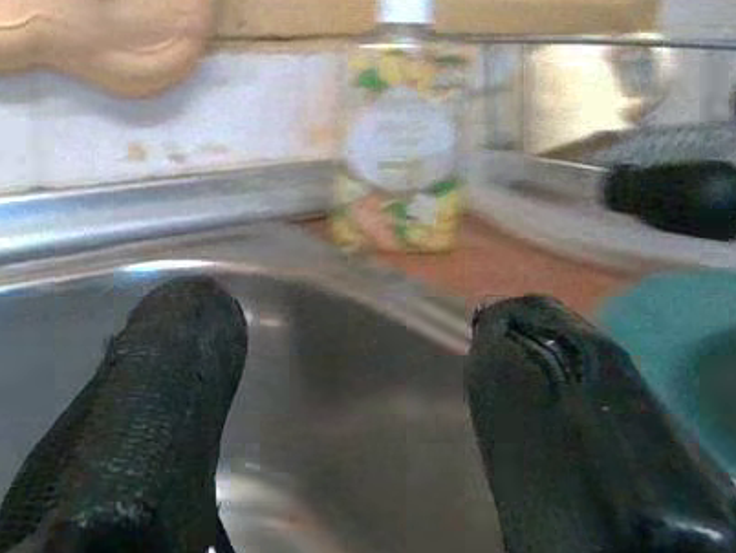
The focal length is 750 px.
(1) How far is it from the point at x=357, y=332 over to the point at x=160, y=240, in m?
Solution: 0.13 m
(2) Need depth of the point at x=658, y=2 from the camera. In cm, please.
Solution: 71 cm
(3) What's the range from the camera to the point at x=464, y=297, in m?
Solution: 0.37 m
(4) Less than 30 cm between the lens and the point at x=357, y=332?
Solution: no
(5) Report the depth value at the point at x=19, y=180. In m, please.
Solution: 0.41 m
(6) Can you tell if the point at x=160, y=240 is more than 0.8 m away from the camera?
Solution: no
